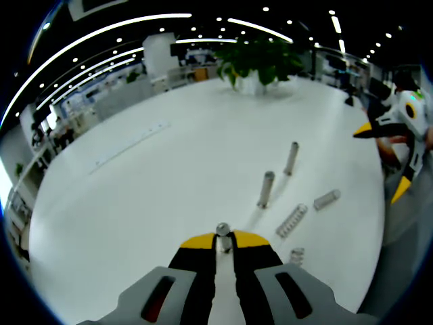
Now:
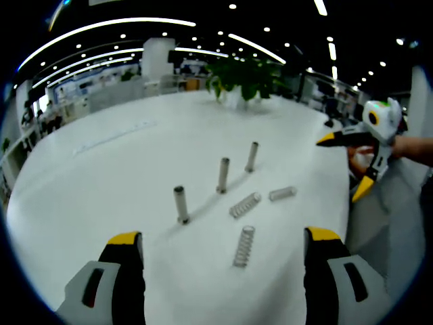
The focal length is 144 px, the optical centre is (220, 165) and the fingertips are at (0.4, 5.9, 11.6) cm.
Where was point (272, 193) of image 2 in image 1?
[316, 202]
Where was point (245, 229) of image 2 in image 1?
[294, 251]
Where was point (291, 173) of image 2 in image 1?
[328, 171]
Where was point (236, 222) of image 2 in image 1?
[283, 242]
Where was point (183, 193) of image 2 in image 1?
[225, 227]
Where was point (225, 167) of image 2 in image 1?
[269, 183]
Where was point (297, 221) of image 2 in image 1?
[342, 230]
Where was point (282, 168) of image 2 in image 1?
[320, 166]
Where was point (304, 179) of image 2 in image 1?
[341, 175]
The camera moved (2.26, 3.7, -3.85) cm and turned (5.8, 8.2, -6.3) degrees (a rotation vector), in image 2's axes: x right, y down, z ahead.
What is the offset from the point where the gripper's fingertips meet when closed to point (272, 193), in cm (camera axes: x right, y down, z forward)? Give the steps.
In image 1: (316, 202)
Lens distortion: too large to triangulate
Estimated depth ≈ 21.3 cm
Right of the camera ≈ 8.1 cm
Down from the camera ≈ 4.4 cm
From the fingertips = (right, down, depth) − fingertips = (8.1, 4.4, 21.3) − (0.4, 5.9, 11.6) = (7.7, -1.5, 9.7) cm
Between the fingers? no
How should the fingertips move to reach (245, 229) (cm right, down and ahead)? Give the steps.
In image 1: (294, 251)
Lens distortion: too large to triangulate
Estimated depth ≈ 16.8 cm
Right of the camera ≈ 3.1 cm
Down from the camera ≈ 8.0 cm
From the fingertips = (right, down, depth) − fingertips = (3.1, 8.0, 16.8) − (0.4, 5.9, 11.6) = (2.7, 2.1, 5.2) cm
Between the fingers? no
